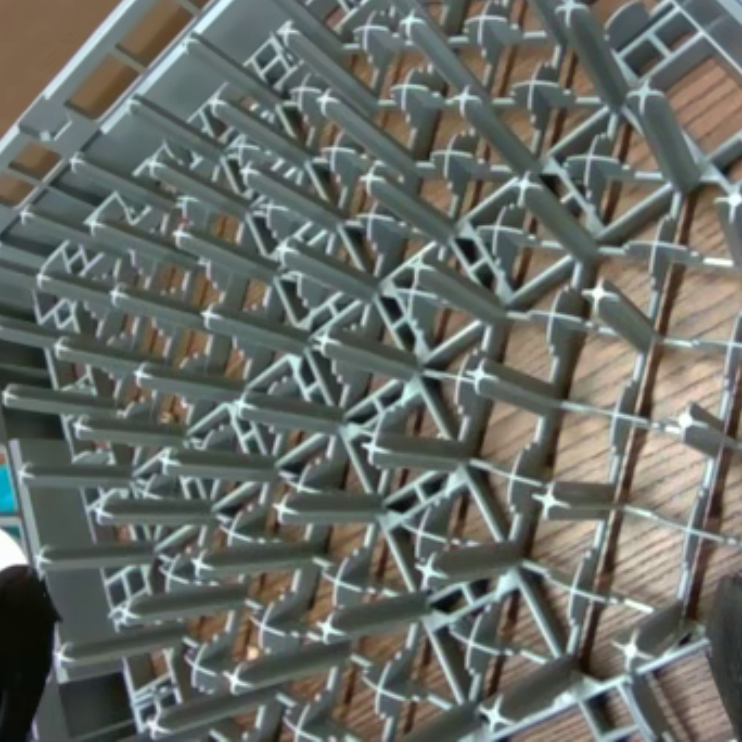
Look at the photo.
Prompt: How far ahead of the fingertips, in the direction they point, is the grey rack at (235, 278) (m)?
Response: Moving straight along its axis, the tool tip reaches the level of the grey rack after 0.351 metres.

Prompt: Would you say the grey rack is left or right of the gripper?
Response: To reach the grey rack, the hand has to go left.

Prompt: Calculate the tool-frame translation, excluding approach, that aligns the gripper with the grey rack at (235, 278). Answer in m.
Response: To line the gripper up with the grey rack at (235, 278) in its own frame, it should move 0.094 metres left and 0.074 metres down.

